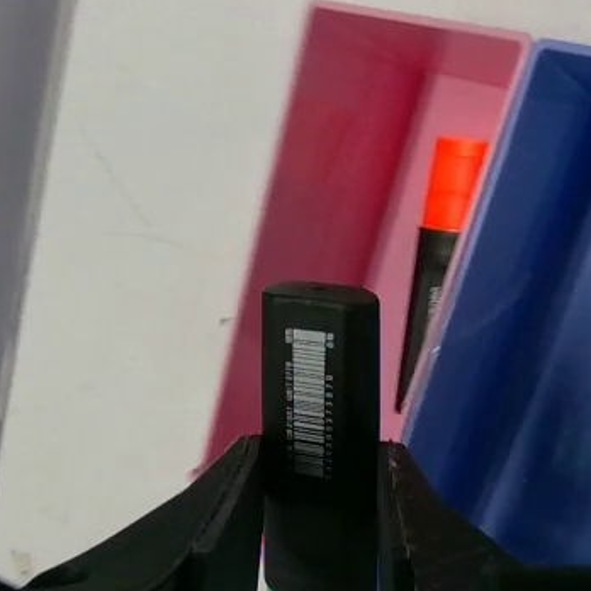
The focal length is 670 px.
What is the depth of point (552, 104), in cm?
18.0
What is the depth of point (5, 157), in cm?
41.5
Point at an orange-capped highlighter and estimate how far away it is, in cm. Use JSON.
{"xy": [459, 157], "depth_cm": 23.0}
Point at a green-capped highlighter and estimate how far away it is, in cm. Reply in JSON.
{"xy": [320, 330], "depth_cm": 12.5}
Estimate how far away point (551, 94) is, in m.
0.177
